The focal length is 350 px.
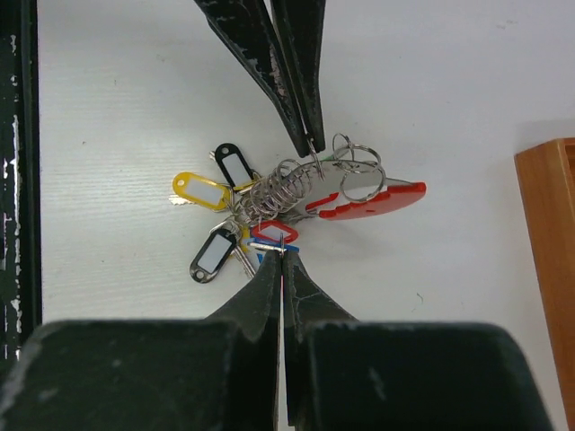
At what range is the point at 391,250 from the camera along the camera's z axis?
31.0 centimetres

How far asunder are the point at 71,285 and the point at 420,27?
0.394 meters

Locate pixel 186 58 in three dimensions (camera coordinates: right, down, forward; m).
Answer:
(-0.089, -0.139, 0.306)

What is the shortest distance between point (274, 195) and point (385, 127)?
15.9 cm

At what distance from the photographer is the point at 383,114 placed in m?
0.328

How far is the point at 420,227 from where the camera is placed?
31.8cm

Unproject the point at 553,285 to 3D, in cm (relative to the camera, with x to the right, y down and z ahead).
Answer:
(24.0, 6.2, 31.2)

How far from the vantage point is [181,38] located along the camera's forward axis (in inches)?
12.13

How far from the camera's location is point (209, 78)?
0.307 m

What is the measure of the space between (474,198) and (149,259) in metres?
0.296

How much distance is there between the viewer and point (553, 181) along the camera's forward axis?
0.303 m

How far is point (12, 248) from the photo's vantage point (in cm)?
26.3

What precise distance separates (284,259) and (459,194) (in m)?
0.261

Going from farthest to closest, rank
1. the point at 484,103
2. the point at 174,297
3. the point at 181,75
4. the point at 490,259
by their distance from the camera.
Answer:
1. the point at 484,103
2. the point at 490,259
3. the point at 181,75
4. the point at 174,297

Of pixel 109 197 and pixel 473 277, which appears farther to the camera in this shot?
pixel 473 277

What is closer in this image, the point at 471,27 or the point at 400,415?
the point at 400,415

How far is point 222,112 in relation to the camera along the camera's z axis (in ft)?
0.999
